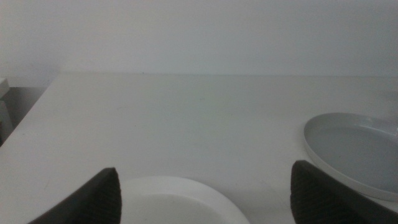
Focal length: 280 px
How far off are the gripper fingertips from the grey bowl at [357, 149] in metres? around 0.370 metres
